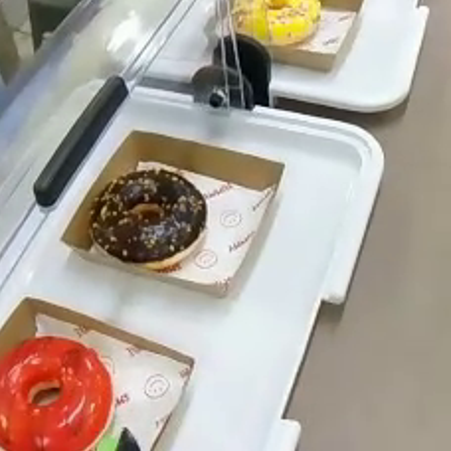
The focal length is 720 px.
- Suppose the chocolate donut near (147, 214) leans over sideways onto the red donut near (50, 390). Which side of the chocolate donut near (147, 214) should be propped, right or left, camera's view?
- left
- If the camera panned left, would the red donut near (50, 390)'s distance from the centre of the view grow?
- no
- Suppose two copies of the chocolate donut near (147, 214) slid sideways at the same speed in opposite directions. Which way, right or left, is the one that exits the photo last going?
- right
